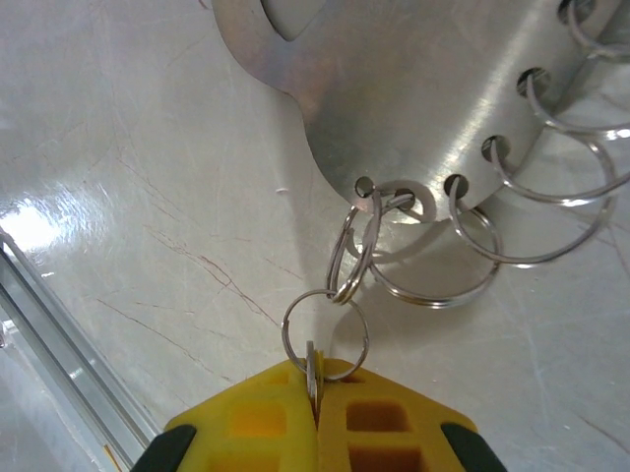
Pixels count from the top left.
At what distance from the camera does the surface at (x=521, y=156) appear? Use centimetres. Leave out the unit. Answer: 6.3
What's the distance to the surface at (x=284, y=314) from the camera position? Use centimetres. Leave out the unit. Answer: 10.3
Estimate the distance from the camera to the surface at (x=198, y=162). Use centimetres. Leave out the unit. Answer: 10.6
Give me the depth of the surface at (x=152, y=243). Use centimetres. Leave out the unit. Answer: 12.9
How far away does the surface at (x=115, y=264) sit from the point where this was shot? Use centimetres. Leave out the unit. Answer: 14.6
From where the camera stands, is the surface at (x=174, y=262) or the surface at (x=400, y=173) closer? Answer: surface at (x=400, y=173)
